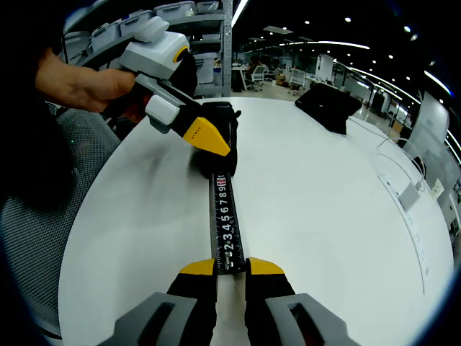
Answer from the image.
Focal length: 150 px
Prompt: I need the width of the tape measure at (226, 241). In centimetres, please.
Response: 2.4 centimetres

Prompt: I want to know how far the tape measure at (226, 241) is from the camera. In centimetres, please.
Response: 12.1 centimetres

